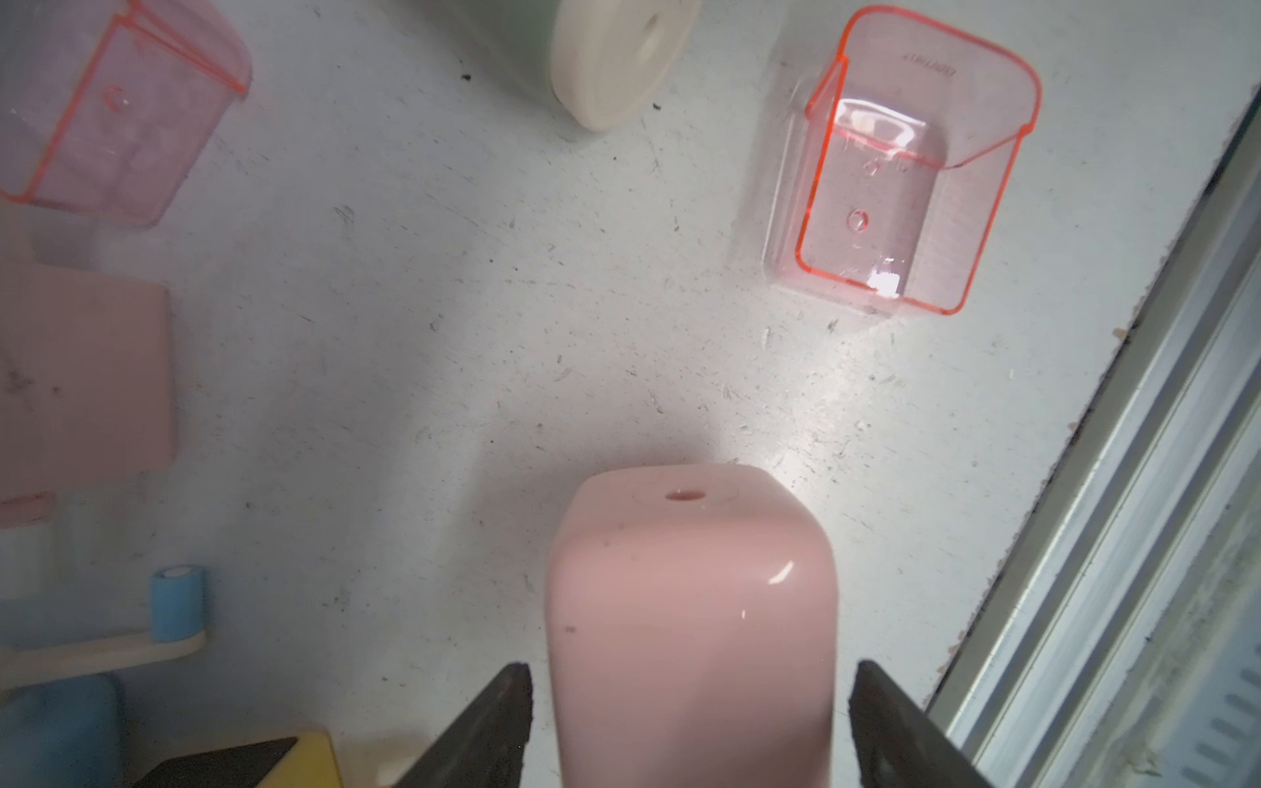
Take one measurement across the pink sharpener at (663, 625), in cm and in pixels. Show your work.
Actual size ≈ 5.3 cm
Opposite edges: (546, 625), (837, 625)
Size in the image = 837 - 546 = 291 px
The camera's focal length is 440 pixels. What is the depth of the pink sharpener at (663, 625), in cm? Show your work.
Depth = focal length × actual size / size in the image = 440 × 5.3 / 291 = 8.0 cm
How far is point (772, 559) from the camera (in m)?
0.080
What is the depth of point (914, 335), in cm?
15.4
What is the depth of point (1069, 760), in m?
0.175
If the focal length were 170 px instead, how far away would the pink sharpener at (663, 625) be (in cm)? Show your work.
Depth = focal length × actual size / size in the image = 170 × 5.3 / 291 = 3.1 cm
